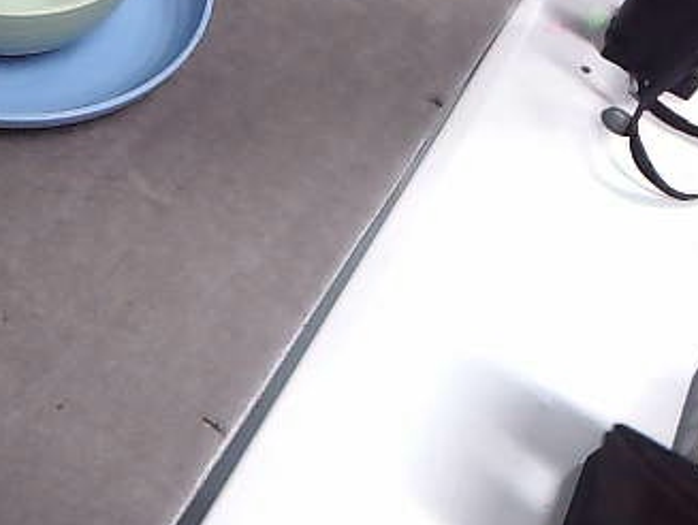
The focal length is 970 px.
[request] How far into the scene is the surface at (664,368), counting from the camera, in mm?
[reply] 465 mm, roughly.
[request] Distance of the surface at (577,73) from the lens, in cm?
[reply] The surface at (577,73) sits about 55.4 cm away.
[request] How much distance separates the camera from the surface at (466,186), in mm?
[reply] About 487 mm.
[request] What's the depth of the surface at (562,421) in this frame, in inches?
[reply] I'd estimate 17.0 in.
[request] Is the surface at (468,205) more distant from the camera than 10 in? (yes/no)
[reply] Yes.
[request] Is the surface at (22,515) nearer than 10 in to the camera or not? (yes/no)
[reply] No.
